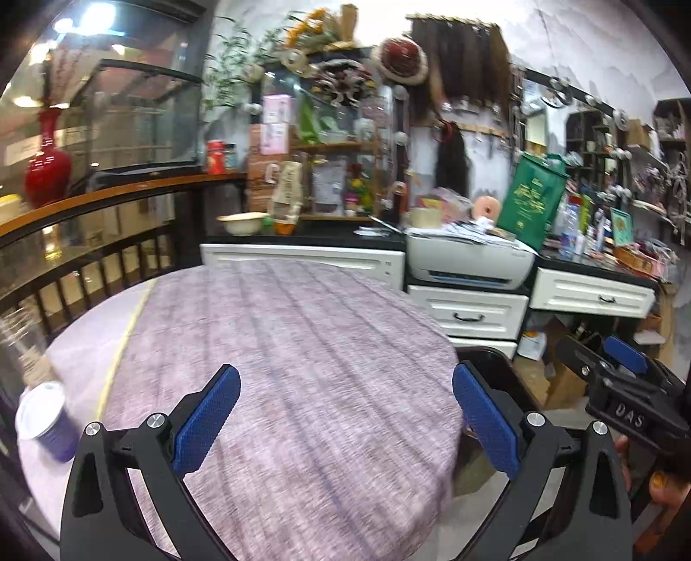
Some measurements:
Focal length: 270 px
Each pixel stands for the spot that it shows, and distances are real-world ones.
Pixel (197, 149) and pixel (491, 111) are 137.2 cm apart.
In this image, the depth of pixel (197, 149) is roughly 99.1 cm.
Measured from the camera, pixel (537, 170) is 68.0 cm away.
The estimated depth of pixel (161, 157) from the camera is 95.8 cm.
